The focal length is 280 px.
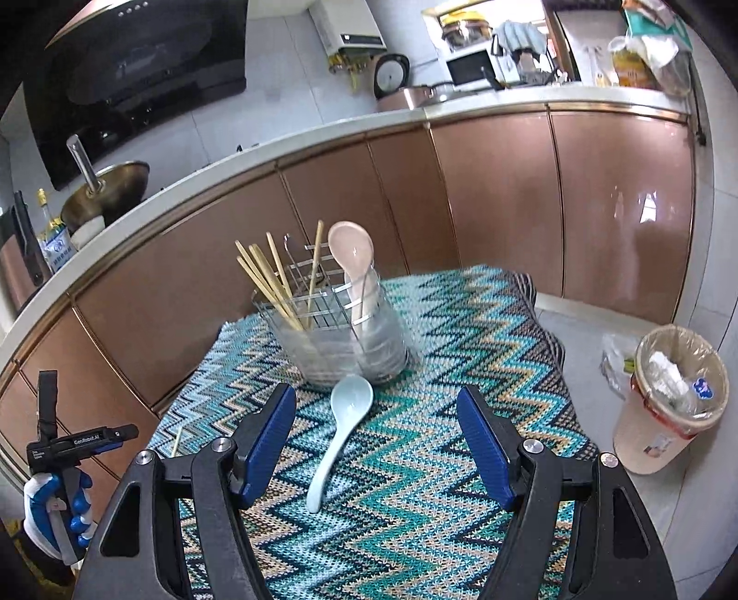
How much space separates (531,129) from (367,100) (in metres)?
1.040

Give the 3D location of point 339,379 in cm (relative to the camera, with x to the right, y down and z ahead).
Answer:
(-4.2, 7.6, 32.5)

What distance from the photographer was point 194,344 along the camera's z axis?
552 mm

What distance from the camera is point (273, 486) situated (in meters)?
0.244

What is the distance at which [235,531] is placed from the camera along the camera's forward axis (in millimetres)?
43

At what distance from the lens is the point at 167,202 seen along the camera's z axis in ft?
1.416

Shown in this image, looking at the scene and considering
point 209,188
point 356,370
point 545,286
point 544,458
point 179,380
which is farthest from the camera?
point 545,286

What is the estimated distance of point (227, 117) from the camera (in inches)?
34.30

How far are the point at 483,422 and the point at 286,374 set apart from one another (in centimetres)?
35.4

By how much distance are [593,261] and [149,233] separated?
1.205 meters

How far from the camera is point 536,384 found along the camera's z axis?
250mm

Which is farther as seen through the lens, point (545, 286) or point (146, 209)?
point (545, 286)

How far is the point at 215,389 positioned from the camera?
41.7 cm

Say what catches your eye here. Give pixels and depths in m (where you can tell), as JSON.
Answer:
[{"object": "pale blue ceramic spoon", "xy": [342, 429], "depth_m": 0.278}, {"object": "clear wire-framed holder", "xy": [337, 333]}, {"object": "pink spoon", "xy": [353, 259], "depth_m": 0.273}]

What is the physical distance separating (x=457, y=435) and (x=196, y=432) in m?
0.366

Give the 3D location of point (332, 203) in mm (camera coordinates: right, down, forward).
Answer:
(-113, -295, 709)

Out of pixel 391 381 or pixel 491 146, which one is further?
pixel 491 146

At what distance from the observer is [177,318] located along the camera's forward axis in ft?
1.687
